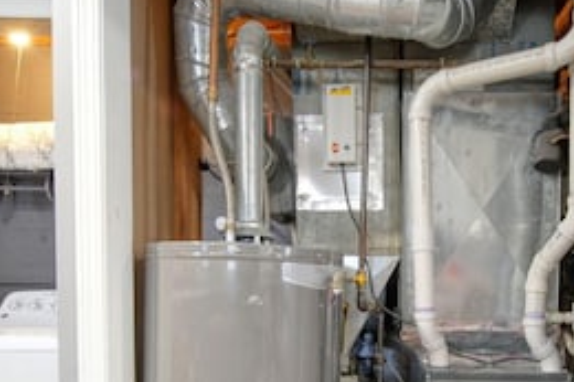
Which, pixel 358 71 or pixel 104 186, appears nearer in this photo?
pixel 104 186

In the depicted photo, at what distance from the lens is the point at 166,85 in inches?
71.0

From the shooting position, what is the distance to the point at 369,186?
2.10 meters

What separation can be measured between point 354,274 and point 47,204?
1.72 m

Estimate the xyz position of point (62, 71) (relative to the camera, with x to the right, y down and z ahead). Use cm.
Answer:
(-46, -23, 133)

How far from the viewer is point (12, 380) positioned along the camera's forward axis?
81.4 inches

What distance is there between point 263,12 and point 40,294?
1.72 metres

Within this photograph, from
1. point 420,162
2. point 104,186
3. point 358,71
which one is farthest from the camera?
point 358,71

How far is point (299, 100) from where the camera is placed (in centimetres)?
218

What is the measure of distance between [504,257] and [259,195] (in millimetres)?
1008

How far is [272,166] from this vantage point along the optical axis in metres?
2.13

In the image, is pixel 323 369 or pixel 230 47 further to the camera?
pixel 230 47

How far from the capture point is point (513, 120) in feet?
6.48

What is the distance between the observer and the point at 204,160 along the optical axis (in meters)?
2.18

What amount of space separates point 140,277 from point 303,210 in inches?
34.0

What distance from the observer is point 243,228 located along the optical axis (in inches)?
57.9

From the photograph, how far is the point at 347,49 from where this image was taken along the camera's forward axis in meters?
2.16

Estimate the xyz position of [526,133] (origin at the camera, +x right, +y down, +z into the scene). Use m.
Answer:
(0.93, -0.22, 1.96)

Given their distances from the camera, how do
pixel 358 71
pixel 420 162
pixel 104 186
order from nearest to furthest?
1. pixel 104 186
2. pixel 420 162
3. pixel 358 71

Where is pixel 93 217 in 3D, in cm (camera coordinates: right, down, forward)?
(-41, 8, 127)

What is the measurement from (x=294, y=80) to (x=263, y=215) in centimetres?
83

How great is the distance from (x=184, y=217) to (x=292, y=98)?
68 centimetres
